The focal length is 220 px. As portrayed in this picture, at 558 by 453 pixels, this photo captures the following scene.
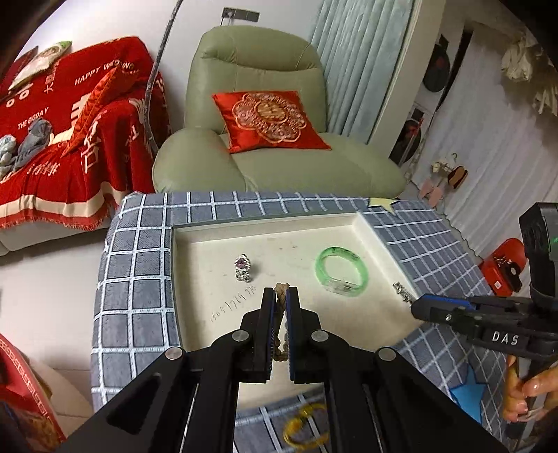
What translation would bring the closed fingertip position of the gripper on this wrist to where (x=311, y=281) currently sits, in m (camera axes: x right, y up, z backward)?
(0.038, -0.020, -0.135)

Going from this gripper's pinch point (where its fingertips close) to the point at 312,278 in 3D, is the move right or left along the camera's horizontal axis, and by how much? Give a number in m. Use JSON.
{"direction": "right", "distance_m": 0.040}

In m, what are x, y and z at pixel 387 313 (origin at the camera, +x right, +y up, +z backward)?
(0.144, -0.102, -0.255)

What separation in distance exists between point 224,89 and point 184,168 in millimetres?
603

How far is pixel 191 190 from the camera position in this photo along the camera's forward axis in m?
0.465

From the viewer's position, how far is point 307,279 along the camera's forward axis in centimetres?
26.6

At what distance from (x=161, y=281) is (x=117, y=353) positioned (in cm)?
10.1

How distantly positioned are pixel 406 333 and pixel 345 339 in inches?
3.95

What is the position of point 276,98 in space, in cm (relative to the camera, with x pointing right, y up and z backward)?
(-2.4, 62.1, -80.6)

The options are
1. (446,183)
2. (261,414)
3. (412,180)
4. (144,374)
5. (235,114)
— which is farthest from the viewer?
(412,180)

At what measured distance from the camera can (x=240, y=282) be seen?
0.243 metres

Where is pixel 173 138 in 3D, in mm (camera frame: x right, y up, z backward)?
(-359, 333, -596)

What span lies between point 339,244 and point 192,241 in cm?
21.5

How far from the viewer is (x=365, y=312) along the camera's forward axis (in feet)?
0.820

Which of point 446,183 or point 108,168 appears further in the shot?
point 446,183

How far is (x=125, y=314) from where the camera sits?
0.175 metres

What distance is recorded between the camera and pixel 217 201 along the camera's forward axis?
13.23 inches

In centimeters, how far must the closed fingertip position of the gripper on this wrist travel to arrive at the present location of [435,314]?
13.2

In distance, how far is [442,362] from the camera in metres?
0.208

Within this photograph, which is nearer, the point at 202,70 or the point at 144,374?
the point at 144,374

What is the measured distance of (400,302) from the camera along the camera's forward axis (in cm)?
27.2

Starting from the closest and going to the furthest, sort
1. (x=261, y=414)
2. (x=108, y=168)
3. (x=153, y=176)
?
(x=261, y=414)
(x=153, y=176)
(x=108, y=168)

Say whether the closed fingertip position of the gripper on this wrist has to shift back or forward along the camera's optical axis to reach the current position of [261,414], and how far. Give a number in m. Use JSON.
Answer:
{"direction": "forward", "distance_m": 0.019}

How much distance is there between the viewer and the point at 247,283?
245mm

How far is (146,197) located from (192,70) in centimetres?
90.6

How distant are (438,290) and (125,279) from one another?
48.3 cm

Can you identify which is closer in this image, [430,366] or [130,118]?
[430,366]
